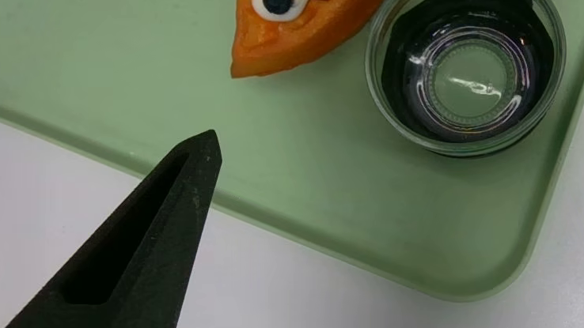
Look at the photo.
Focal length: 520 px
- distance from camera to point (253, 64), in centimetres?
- 25.0 centimetres
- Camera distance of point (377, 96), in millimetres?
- 208 millimetres
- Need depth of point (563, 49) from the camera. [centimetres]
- 17.7 centimetres
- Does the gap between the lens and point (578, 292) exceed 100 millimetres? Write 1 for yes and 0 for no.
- 1
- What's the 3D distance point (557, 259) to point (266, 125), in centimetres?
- 16.0 centimetres
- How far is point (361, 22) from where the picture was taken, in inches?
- 9.6 inches
